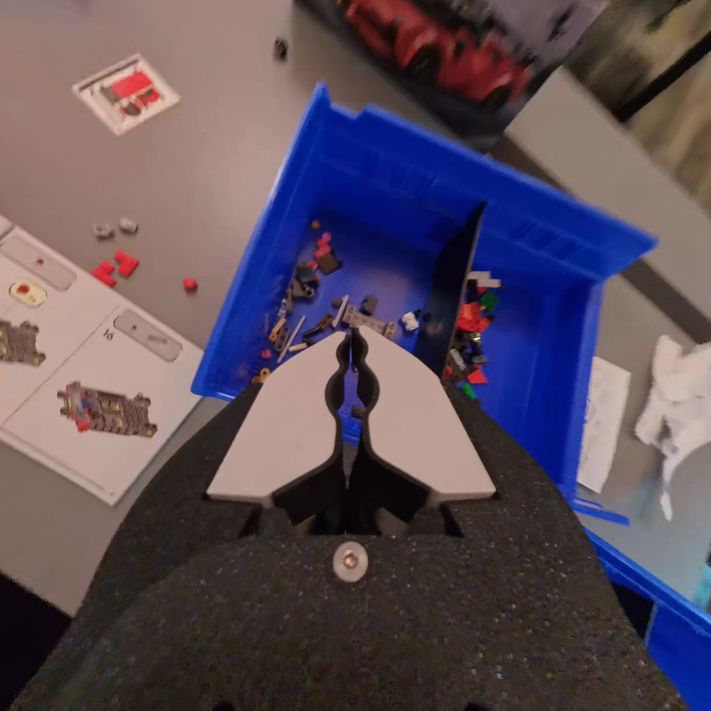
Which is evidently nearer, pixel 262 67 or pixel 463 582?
pixel 463 582

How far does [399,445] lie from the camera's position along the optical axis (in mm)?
74

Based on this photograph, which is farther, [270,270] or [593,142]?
[593,142]

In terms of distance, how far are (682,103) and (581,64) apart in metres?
0.65

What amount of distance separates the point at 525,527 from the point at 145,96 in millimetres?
403

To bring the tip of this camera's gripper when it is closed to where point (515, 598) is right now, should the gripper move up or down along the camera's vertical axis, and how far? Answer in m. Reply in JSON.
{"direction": "down", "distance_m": 0.047}

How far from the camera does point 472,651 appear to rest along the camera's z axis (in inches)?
1.59

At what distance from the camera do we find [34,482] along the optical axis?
0.21 metres

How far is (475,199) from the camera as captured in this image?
23.6 cm

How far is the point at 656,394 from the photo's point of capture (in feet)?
1.12

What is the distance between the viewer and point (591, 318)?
27.4 cm

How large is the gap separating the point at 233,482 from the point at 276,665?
3.4cm

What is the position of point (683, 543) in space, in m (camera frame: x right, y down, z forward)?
(0.364, 0.209, 0.332)

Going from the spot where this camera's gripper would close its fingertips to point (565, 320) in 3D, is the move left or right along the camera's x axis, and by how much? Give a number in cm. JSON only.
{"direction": "right", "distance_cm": 20.8}

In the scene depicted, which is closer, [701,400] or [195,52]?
[195,52]

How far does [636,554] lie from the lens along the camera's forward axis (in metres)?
0.32

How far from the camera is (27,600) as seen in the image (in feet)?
0.87

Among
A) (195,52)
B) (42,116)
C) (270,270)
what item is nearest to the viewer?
(270,270)

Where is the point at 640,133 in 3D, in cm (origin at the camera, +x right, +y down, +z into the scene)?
(139.2, -108.6, 145.9)

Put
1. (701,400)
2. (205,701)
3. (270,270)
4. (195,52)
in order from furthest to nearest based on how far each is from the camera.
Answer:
1. (701,400)
2. (195,52)
3. (270,270)
4. (205,701)

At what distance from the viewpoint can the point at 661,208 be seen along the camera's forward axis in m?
0.40

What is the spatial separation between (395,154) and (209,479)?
24.2cm

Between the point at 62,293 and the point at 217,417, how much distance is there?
0.25m

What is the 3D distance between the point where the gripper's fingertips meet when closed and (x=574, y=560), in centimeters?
11.0

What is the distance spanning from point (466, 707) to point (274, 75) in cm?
42.9

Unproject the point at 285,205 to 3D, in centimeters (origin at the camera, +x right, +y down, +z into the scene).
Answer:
(-4.6, -9.9, 19.7)

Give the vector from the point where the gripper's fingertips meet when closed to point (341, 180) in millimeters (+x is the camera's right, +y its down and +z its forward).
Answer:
(-11, -141, 112)
